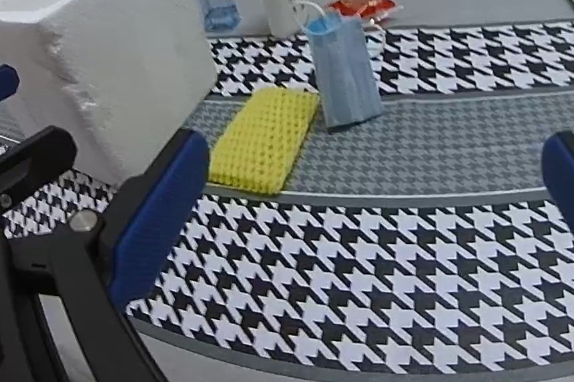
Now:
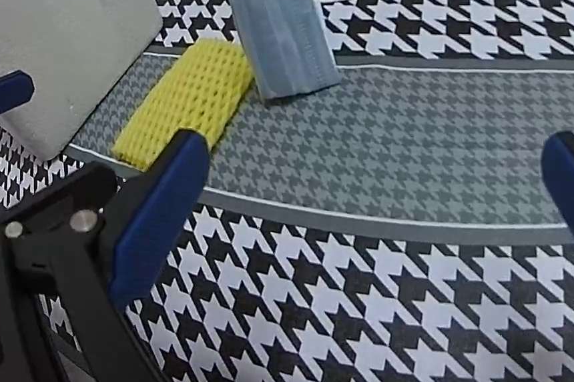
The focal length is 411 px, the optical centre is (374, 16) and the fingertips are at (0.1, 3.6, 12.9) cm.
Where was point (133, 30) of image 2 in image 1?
[196, 81]
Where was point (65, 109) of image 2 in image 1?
[147, 142]
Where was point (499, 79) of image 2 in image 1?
[499, 102]
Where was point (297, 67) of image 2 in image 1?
[355, 101]
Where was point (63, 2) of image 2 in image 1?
[148, 51]
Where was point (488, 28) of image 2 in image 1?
[486, 70]
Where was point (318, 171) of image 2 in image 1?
[381, 171]
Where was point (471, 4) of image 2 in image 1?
[471, 55]
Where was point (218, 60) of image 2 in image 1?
[285, 101]
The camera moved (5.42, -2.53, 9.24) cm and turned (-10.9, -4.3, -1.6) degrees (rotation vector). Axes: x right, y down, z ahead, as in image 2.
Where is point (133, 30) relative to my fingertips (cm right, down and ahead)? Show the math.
In image 1: (196, 81)
Lens distortion: too large to triangulate
Depth by eye ≈ 29.8 cm
Right of the camera ≈ -20.1 cm
Down from the camera ≈ 1.1 cm
Offset = (right, down, depth) - fingertips = (-20.1, 1.1, 29.8) - (0.1, 3.6, 12.9) = (-20.2, -2.5, 16.9) cm
Between the fingers? no
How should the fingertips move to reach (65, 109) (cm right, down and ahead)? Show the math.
In image 1: (147, 142)
Lens distortion: too large to triangulate
Depth by eye ≈ 23.1 cm
Right of the camera ≈ -22.6 cm
Down from the camera ≈ 6.8 cm
Offset = (right, down, depth) - fingertips = (-22.6, 6.8, 23.1) - (0.1, 3.6, 12.9) = (-22.7, 3.2, 10.2) cm
Between the fingers? no
